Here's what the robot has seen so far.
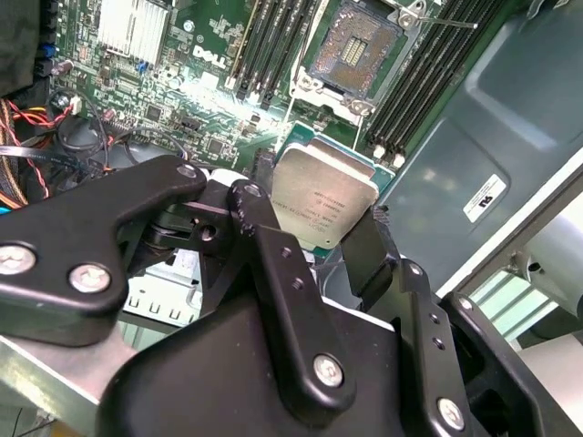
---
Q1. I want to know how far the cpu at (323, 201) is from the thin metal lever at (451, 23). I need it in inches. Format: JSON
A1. {"answer_in": 8.1}

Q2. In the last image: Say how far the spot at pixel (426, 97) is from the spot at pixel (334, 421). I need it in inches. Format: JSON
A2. {"answer_in": 11.4}

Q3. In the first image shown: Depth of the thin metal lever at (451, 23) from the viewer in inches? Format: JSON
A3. {"answer_in": 10.2}

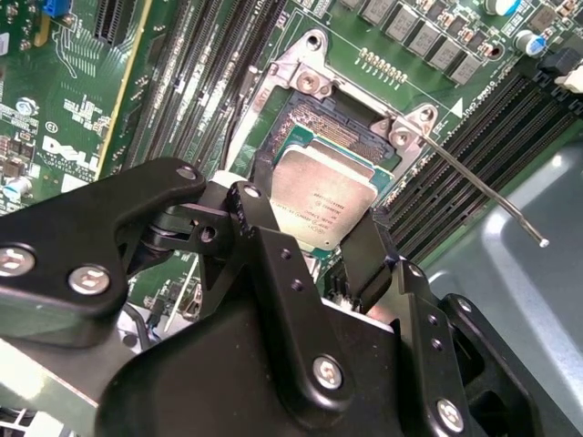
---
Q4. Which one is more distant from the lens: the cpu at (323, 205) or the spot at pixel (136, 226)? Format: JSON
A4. {"answer": "cpu at (323, 205)"}

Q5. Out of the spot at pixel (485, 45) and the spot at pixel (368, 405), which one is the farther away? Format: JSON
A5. {"answer": "spot at pixel (485, 45)"}

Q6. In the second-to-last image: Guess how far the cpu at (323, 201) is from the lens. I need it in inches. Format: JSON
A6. {"answer_in": 5.6}

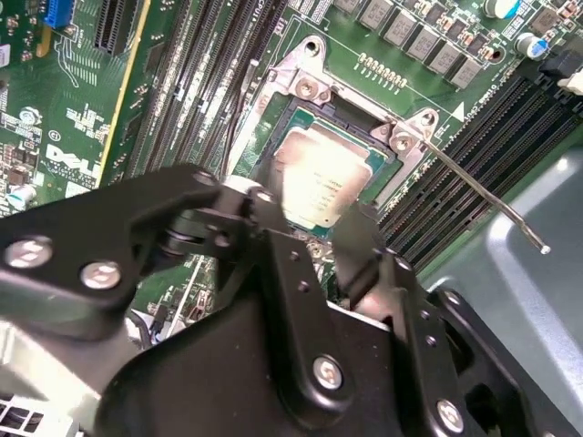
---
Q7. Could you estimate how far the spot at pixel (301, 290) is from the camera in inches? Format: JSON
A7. {"answer_in": 3.1}

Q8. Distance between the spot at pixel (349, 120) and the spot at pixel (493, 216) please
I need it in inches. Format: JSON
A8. {"answer_in": 3.6}

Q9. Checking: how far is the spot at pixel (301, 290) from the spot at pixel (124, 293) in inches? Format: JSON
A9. {"answer_in": 1.4}

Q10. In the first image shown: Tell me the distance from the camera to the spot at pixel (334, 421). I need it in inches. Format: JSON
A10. {"answer_in": 2.5}

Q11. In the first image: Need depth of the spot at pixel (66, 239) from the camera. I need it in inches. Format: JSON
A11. {"answer_in": 2.6}

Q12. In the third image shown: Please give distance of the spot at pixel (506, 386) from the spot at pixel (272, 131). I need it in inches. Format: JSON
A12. {"answer_in": 4.7}

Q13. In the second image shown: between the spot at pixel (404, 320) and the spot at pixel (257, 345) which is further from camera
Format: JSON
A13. {"answer": "spot at pixel (404, 320)"}

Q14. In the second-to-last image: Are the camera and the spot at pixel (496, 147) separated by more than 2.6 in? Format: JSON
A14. {"answer": true}

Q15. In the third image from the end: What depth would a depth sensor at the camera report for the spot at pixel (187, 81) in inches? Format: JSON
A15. {"answer_in": 11.5}

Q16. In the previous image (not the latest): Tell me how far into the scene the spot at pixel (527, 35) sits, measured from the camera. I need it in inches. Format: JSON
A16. {"answer_in": 5.1}

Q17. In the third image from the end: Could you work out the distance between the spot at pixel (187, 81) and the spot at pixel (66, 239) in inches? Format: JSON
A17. {"answer_in": 10.1}

